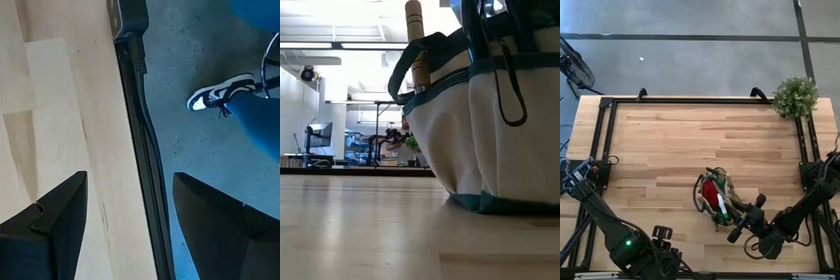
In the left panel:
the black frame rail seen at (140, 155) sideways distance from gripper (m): 0.028 right
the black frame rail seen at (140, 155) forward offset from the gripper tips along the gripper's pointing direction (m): 0.170
